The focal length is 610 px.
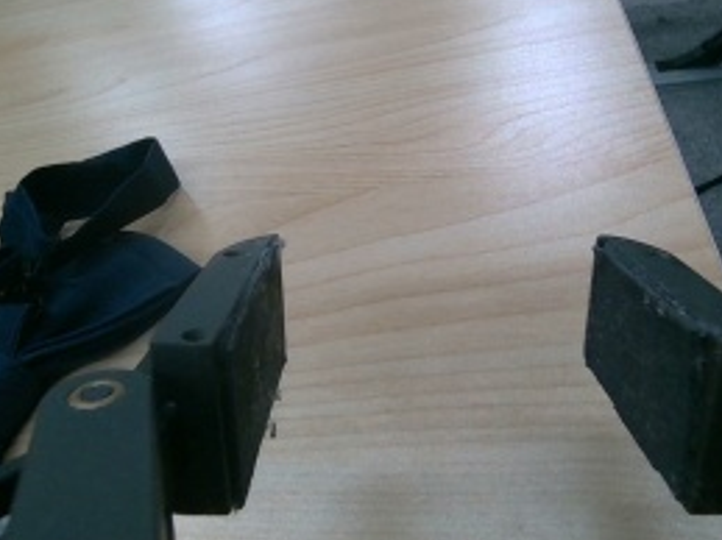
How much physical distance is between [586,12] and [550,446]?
17.5 cm

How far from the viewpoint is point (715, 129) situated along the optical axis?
1.146 meters

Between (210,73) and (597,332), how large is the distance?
220mm

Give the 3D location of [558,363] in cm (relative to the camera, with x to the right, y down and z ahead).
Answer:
(4.4, 2.1, 13.4)

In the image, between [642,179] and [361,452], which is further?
[642,179]

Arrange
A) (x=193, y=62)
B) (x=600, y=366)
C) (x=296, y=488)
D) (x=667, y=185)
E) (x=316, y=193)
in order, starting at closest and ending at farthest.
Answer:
(x=600, y=366)
(x=296, y=488)
(x=667, y=185)
(x=316, y=193)
(x=193, y=62)

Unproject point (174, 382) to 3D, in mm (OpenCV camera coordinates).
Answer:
(-22, 13, 72)

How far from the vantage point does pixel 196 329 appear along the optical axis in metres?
0.074

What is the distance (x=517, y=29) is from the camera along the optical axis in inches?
8.98

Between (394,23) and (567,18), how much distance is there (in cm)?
7.1

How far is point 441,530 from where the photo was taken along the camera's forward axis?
11.8cm

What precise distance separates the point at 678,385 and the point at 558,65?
6.40 inches

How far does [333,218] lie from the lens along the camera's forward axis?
18.3cm

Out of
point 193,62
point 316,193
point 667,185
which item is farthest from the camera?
point 193,62

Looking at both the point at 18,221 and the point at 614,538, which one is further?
the point at 18,221

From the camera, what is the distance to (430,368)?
0.463ft

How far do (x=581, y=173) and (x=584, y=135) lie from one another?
18mm

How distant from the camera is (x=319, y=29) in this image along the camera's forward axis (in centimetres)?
26.7

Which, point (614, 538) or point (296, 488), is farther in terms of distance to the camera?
point (296, 488)

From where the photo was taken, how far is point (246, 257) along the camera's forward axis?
94 mm

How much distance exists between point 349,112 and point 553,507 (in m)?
0.151

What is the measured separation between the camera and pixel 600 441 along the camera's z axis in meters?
0.121

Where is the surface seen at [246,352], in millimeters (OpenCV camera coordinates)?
(-15, 10, 79)
